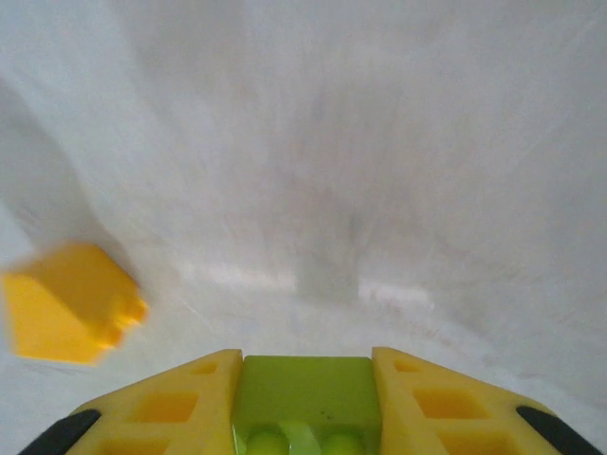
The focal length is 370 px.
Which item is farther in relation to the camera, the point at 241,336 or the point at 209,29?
the point at 241,336

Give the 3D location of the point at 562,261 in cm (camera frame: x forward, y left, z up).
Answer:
(12.4, -8.9, -1.1)

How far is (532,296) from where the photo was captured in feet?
0.422

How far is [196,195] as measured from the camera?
0.134 m

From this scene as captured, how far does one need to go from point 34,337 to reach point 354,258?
11.1 cm

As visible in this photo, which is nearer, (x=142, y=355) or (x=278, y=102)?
(x=278, y=102)

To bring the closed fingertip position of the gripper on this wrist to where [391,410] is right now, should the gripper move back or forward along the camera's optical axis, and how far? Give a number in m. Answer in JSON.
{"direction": "back", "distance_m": 0.026}

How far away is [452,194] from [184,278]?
10.2 centimetres

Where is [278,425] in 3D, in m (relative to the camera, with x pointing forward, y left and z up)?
(0.072, 0.004, -0.038)

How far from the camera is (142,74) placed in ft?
0.405

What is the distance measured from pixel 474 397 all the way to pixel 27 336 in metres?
0.133

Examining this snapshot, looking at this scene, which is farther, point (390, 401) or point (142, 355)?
point (142, 355)

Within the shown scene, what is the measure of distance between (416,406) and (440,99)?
0.090 m

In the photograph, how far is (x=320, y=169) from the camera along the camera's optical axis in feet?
0.411

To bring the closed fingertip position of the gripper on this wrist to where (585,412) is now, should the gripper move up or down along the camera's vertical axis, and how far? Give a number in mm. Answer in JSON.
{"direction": "down", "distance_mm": 34}

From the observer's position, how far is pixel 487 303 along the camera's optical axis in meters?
0.132

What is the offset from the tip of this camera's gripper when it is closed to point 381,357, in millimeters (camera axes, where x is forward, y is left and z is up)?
(-10, -17, 6)

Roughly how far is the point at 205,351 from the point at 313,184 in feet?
0.271

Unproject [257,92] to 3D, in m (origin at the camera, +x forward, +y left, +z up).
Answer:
(0.121, 0.013, 0.044)

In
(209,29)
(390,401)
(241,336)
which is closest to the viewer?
(390,401)

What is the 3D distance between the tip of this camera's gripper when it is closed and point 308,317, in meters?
0.049

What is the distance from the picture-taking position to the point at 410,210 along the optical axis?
12.6 centimetres

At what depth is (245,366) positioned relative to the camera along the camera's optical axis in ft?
0.275

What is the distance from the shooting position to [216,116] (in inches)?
4.90

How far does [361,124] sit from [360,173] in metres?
0.016

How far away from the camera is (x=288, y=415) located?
7.3cm

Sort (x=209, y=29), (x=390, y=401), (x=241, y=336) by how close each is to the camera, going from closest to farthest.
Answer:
(x=390, y=401)
(x=209, y=29)
(x=241, y=336)
